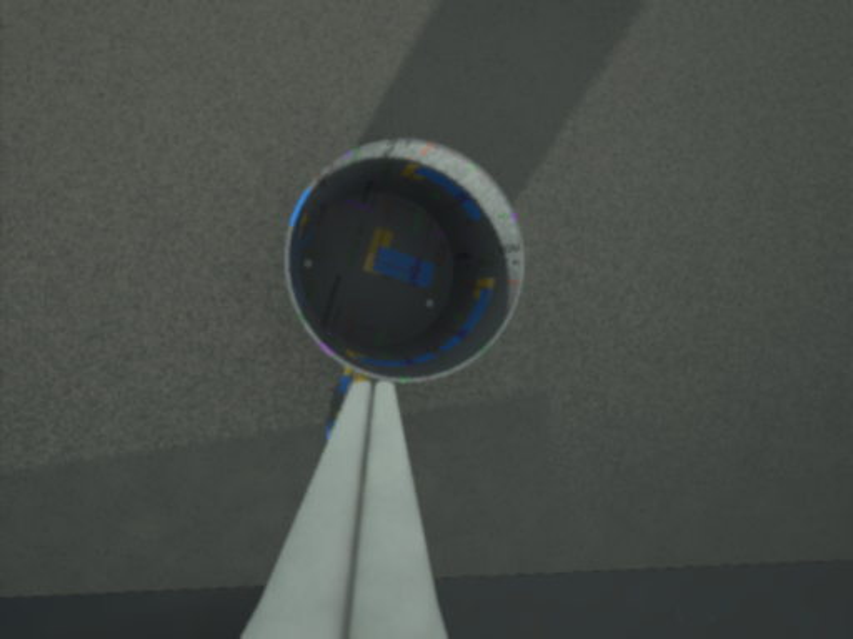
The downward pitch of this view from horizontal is 78°.
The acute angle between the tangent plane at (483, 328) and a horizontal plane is 89°.
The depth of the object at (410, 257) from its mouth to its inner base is 0.083m.
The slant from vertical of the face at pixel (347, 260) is 90°.
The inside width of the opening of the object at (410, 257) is 0.073m.
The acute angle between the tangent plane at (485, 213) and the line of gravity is 1°.
